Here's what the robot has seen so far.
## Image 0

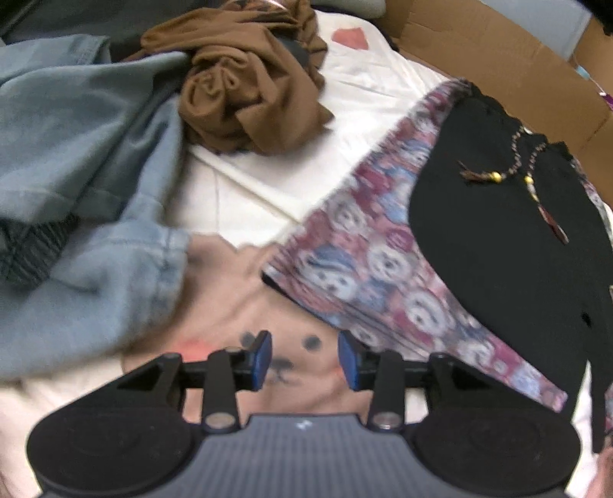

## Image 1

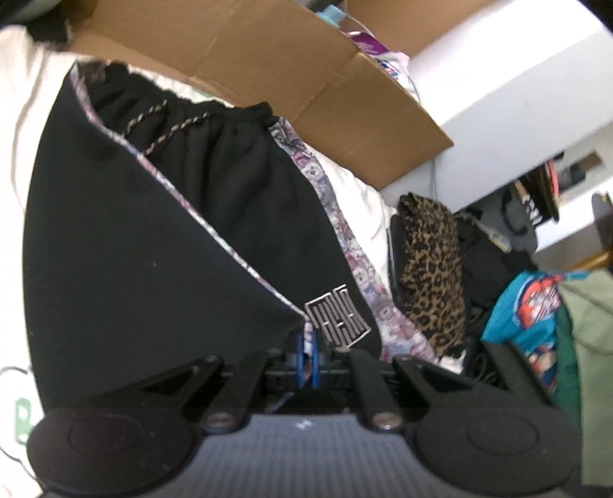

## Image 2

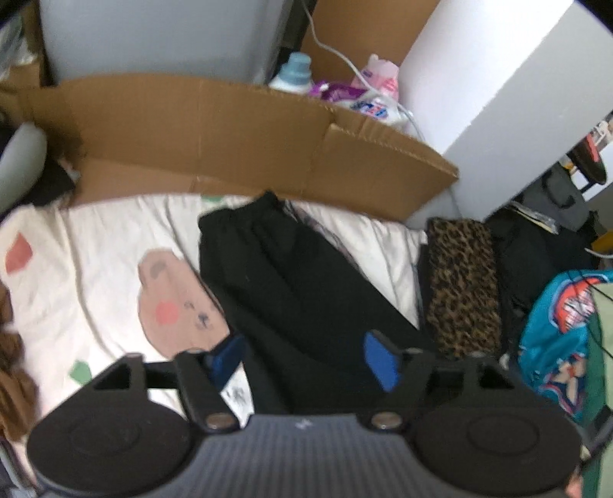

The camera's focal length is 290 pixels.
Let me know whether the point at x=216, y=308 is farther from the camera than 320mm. Yes
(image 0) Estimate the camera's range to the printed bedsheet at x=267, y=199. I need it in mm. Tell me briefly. 226mm from the camera.
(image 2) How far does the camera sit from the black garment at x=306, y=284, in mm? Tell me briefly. Somewhere near 421mm.
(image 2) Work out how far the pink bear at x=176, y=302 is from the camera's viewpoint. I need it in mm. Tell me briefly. Somewhere near 394mm.
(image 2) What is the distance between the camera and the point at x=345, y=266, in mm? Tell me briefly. Close to 451mm.
